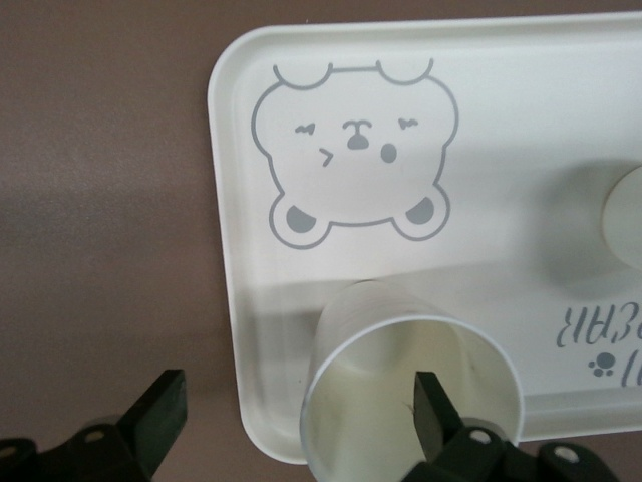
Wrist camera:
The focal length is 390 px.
Query: Where does the tray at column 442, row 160 sit laterally compared with the fingertips?
Result: right 0.071 m
Query: Up or down, and how much, to bring the fingers in line with the tray in the wrist camera picture?
Result: up 0.102 m
Query: Which way should I jog the tool to line it up with the cup at column 395, row 335, left or right?
Result: right
Query: From the hand camera, give the cup at column 395, row 335's vertical offset from the gripper centerline.
Result: up 0.009 m
